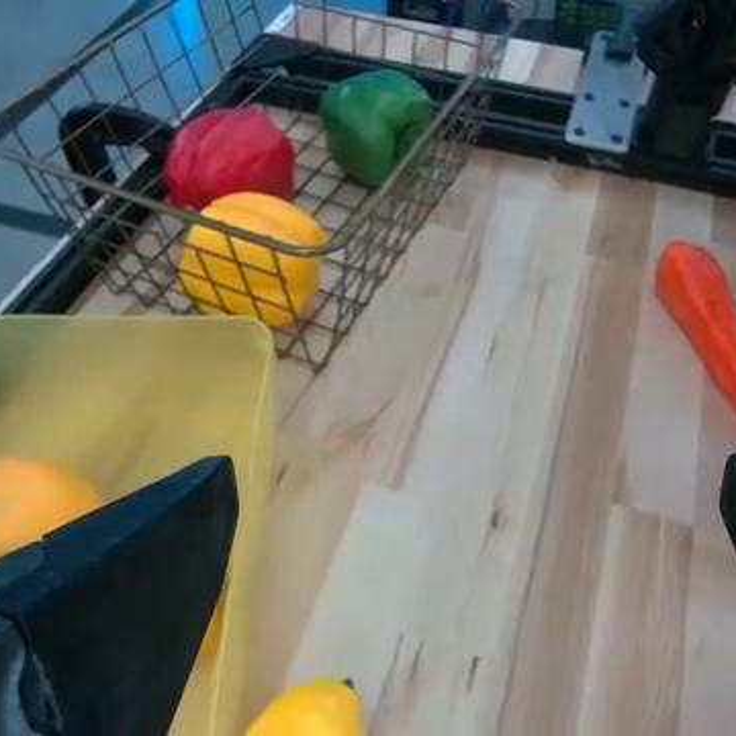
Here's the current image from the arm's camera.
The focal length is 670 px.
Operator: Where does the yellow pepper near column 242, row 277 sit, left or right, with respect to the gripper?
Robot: left
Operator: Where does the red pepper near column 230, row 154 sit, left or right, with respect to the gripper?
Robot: left
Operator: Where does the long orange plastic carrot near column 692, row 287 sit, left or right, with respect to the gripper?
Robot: right
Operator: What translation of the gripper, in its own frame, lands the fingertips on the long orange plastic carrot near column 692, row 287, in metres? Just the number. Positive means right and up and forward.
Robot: 0.162, -0.035, 0.317
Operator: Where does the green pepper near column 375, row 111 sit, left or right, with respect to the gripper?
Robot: left
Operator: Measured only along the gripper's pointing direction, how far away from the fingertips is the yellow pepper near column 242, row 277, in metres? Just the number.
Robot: 0.249
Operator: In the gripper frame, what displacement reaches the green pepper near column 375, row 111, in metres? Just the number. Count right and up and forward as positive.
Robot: -0.043, 0.071, 0.403
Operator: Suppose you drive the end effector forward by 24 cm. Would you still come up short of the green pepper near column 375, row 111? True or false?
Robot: True.
